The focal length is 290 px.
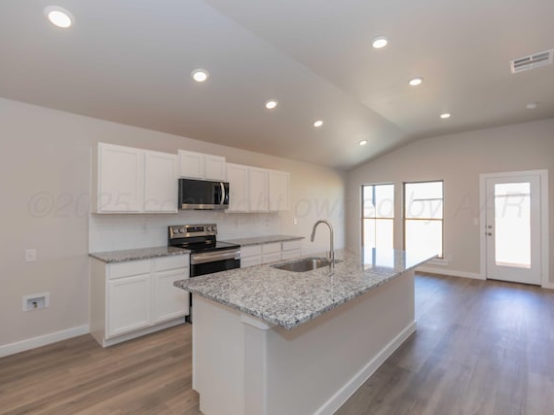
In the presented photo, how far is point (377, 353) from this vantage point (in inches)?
103

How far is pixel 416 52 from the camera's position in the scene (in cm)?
294

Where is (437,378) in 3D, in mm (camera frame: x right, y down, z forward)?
(1346, 1436, 2431)

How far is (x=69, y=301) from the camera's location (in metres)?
3.17

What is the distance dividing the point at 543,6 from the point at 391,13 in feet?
3.83

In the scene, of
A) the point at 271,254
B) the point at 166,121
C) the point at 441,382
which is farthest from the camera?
the point at 271,254

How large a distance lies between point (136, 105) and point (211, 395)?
117 inches

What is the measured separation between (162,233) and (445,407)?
3467mm

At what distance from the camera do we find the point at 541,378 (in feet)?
7.92

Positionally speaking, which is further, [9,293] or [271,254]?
[271,254]

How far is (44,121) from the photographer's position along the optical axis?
9.85 feet

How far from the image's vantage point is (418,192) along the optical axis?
658 cm

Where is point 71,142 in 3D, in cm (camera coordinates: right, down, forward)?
(-226, -72, 317)

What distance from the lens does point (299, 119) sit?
435 cm

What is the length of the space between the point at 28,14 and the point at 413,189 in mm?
6786

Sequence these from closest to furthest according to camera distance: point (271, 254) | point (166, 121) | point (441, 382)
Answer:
point (441, 382), point (166, 121), point (271, 254)

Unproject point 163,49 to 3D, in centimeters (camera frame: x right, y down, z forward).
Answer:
(-102, -142, 257)

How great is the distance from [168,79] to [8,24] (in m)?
1.21

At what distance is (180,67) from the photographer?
283 centimetres

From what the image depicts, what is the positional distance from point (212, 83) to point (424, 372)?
11.4 ft

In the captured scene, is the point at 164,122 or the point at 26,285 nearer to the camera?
the point at 26,285

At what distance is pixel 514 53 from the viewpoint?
2954 millimetres

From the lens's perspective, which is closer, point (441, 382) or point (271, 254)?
point (441, 382)
